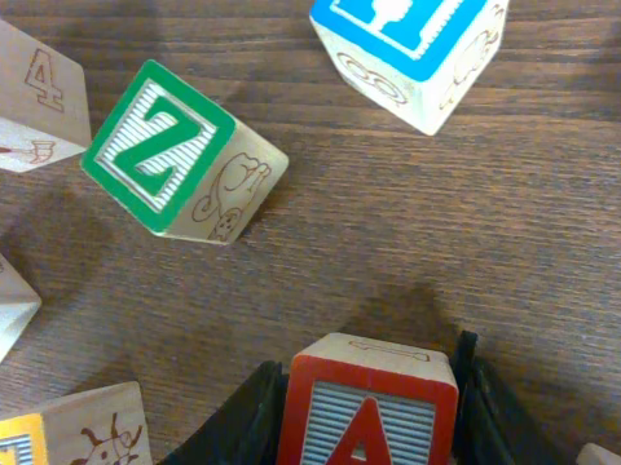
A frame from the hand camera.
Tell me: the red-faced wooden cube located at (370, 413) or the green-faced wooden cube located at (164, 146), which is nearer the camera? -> the red-faced wooden cube
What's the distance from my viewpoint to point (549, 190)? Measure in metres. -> 0.10 m
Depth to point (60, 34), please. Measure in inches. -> 6 in
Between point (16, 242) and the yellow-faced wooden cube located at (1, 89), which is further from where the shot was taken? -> point (16, 242)
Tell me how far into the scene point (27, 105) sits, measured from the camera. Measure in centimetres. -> 12 cm
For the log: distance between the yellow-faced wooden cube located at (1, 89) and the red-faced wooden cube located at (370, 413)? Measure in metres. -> 0.12 m
